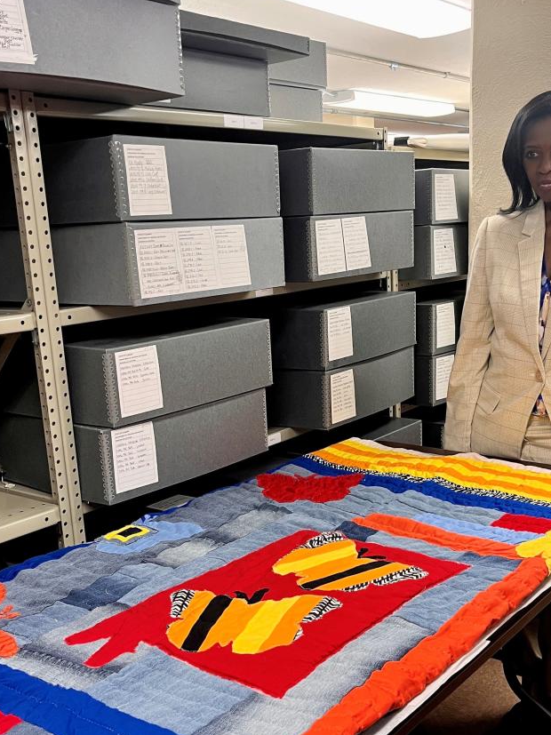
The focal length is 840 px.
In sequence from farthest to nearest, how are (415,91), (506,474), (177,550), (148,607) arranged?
1. (415,91)
2. (506,474)
3. (177,550)
4. (148,607)

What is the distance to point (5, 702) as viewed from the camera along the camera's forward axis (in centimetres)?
105

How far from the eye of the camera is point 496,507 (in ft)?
5.39

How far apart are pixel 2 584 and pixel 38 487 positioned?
44 centimetres

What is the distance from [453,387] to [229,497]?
678 millimetres

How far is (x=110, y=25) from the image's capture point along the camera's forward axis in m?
1.57

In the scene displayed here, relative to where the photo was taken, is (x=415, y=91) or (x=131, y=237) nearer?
(x=131, y=237)

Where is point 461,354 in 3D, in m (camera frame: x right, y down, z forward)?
(0.47, -0.03, 2.10)

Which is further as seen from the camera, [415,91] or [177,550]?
[415,91]

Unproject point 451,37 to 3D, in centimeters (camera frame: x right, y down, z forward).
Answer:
(99, -184, 481)

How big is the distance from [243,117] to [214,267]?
428mm

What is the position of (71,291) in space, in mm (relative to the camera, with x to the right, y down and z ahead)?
(-430, -158, 1816)

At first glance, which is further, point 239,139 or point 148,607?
point 239,139

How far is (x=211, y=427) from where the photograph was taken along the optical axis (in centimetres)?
199

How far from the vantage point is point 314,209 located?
2250mm

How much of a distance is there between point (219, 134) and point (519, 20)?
1.31m

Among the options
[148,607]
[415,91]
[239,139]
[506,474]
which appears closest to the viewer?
[148,607]

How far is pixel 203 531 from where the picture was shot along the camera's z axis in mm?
1612

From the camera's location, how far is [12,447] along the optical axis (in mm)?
1878

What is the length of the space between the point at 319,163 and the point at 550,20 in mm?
1228

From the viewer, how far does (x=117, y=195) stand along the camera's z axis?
1724mm

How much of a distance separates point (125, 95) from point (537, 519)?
45.1 inches

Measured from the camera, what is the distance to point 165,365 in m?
1.86
